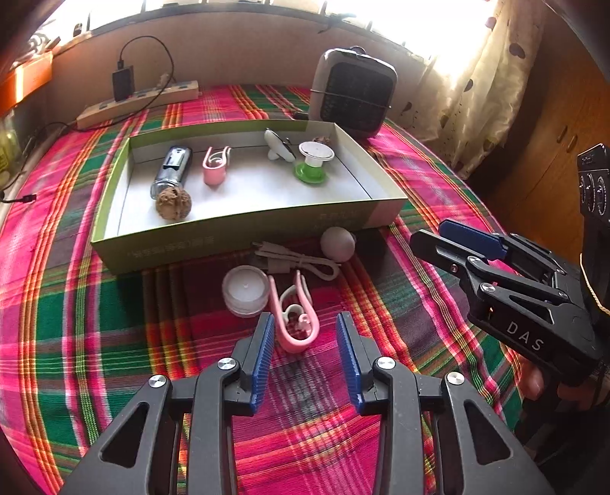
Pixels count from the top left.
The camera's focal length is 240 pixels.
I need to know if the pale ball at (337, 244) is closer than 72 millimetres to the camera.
nope
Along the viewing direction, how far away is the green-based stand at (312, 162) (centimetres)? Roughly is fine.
~21 centimetres
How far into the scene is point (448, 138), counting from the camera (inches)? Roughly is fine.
~25 inches
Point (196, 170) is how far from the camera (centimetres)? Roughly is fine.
~20 centimetres
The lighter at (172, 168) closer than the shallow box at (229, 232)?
nope
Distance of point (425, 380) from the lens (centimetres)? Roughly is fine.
~7 centimetres
